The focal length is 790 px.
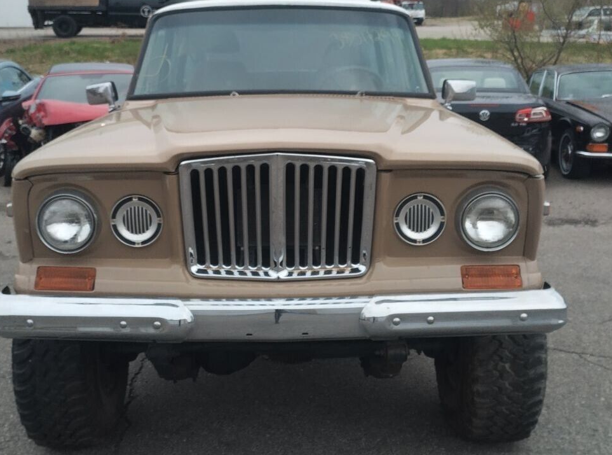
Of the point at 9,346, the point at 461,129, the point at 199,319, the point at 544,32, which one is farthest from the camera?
the point at 544,32

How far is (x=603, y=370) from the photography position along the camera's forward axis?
4295 mm

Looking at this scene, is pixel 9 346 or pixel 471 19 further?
pixel 471 19

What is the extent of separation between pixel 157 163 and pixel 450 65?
29.1ft

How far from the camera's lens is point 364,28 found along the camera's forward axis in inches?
176

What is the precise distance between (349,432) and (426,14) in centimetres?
7346

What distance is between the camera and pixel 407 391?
405 centimetres

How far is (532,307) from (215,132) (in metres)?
1.34

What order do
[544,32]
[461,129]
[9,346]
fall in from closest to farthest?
[461,129] < [9,346] < [544,32]

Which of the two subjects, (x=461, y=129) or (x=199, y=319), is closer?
(x=199, y=319)

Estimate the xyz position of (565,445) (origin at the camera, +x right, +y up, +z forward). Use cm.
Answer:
(114, -95, 350)

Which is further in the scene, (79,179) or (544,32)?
(544,32)

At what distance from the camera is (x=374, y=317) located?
278 cm

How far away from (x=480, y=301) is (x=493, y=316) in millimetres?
73

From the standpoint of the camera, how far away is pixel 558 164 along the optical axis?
1088 cm

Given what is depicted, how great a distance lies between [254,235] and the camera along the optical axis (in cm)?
296

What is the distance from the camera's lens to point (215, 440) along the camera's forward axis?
355 centimetres

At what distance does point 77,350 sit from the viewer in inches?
122

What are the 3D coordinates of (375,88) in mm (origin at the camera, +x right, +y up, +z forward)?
(374, 752, 4243)

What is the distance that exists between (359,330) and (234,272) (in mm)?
510

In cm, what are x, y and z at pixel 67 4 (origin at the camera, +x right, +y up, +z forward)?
(-807, 756, 2624)

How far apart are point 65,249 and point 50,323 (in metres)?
0.30

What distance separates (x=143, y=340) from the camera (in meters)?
2.80
